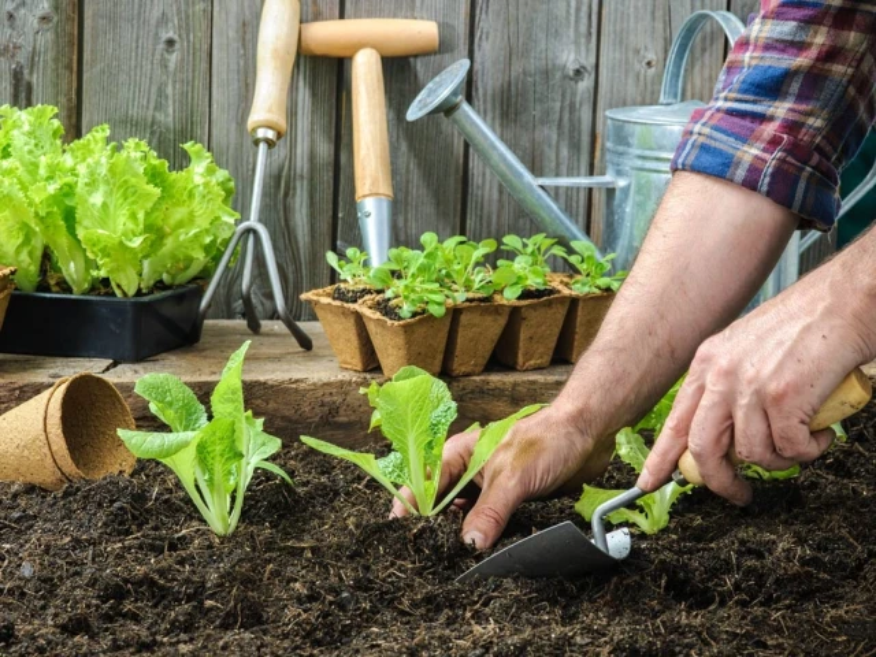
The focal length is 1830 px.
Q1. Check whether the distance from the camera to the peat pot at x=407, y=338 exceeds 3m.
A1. no

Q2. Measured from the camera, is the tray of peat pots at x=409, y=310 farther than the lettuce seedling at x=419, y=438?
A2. yes

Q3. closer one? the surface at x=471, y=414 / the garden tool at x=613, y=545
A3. garden tool at x=613, y=545

